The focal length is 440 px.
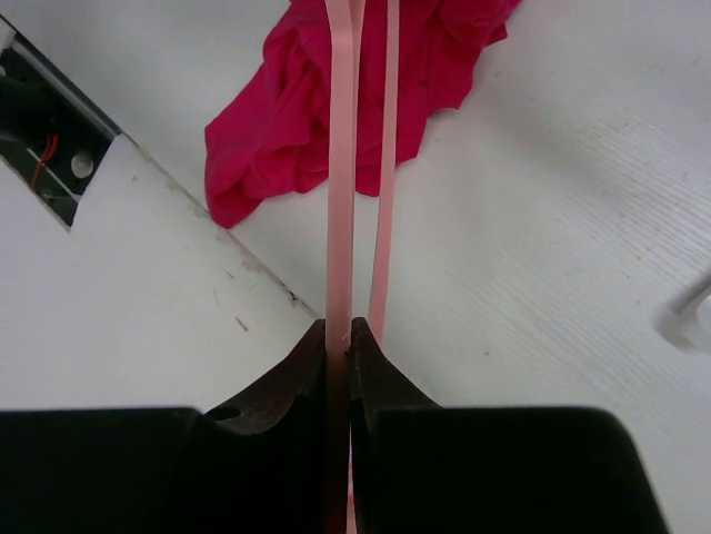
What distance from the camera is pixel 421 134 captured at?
0.323 m

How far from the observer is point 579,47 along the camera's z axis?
1.001ft

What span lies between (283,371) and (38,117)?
0.515m

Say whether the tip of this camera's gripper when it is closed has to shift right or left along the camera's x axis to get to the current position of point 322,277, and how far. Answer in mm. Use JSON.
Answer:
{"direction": "left", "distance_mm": 25}

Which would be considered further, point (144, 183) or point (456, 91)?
point (144, 183)

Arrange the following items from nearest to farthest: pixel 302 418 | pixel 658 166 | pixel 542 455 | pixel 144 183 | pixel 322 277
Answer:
1. pixel 542 455
2. pixel 302 418
3. pixel 658 166
4. pixel 322 277
5. pixel 144 183

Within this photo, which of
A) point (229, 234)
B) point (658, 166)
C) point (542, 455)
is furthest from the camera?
point (229, 234)

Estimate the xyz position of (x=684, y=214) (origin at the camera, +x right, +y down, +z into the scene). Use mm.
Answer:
(216, -37, 287)

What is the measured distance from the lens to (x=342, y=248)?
0.129 meters

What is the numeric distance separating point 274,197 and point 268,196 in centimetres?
3.1

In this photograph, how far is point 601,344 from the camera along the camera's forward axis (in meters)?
0.306

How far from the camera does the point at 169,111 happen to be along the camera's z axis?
0.426 m

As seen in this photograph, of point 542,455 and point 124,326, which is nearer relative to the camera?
point 542,455

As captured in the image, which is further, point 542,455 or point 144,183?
point 144,183

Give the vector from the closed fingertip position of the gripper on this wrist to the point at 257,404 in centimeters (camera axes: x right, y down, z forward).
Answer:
(-1.3, 0.4, -7.2)

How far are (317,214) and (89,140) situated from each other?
0.910 ft

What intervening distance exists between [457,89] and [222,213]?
0.221 metres

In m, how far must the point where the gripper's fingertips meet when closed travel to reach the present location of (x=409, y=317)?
0.209

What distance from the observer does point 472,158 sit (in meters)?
0.332

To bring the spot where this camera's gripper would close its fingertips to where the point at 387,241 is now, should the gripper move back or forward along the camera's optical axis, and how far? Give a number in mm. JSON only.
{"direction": "forward", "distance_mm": 203}

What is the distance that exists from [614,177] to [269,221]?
0.895 feet

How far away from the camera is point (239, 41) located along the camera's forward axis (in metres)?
0.398

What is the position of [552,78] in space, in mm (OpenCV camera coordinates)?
(140, -137, 312)

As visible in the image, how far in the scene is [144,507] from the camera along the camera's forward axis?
0.030 m

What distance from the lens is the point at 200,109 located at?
0.414m

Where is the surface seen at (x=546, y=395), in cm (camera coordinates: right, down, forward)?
(13.8, 9.2, 32.0)

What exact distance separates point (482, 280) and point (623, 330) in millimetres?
101
